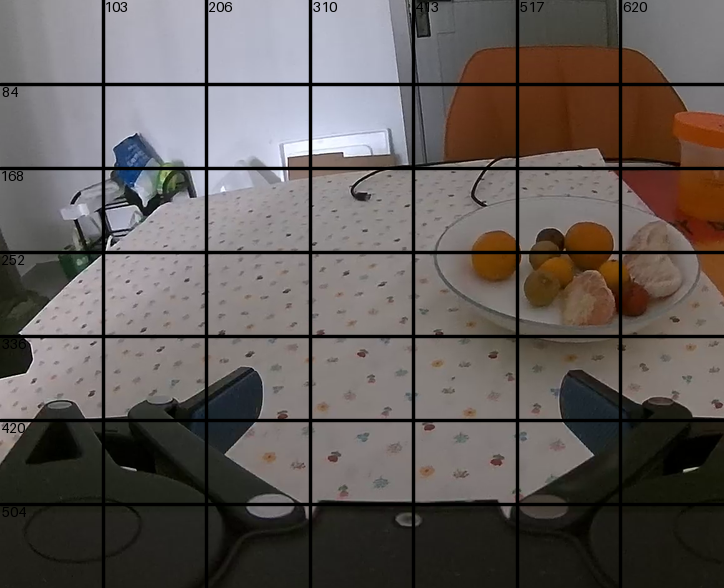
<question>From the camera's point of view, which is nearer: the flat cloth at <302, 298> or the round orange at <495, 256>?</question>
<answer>The round orange.</answer>
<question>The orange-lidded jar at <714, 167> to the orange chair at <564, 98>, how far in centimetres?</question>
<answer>45.4 cm.</answer>
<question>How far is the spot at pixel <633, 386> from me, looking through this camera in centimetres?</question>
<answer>25.0 cm.</answer>
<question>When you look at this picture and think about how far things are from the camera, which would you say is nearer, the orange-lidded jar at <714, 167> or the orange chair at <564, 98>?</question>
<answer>The orange-lidded jar.</answer>
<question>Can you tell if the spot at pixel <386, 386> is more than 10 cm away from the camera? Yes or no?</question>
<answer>Yes.</answer>
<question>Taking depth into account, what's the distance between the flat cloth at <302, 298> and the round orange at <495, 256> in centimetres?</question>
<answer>16.9 cm.</answer>
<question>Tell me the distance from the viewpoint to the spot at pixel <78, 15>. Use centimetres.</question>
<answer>162.5 cm.</answer>
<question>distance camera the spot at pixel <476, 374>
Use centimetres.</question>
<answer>29.0 cm.</answer>
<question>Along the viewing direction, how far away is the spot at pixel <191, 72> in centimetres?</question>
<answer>175.4 cm.</answer>
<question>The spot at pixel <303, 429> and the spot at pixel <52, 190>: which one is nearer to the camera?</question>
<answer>The spot at pixel <303, 429>.</answer>
